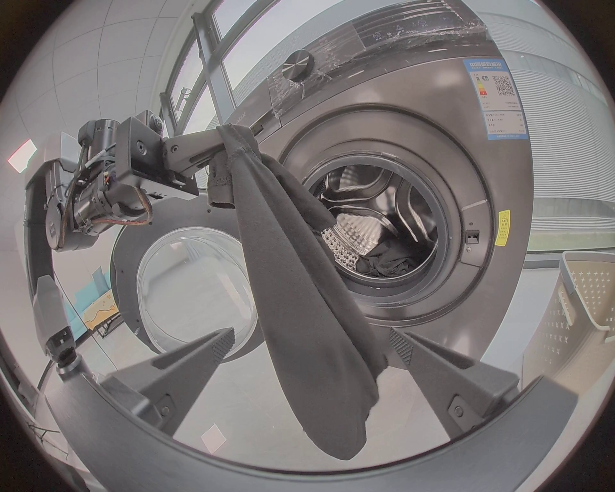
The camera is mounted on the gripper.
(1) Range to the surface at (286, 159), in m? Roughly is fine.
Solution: 0.31 m.
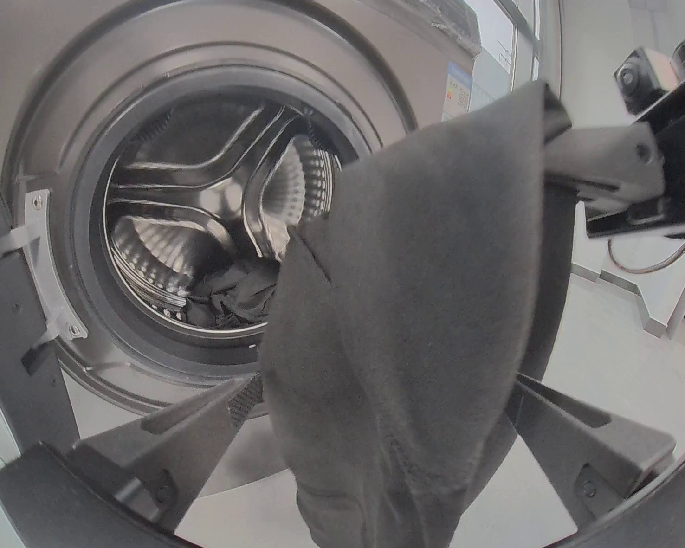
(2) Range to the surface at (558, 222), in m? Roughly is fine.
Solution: 0.07 m.
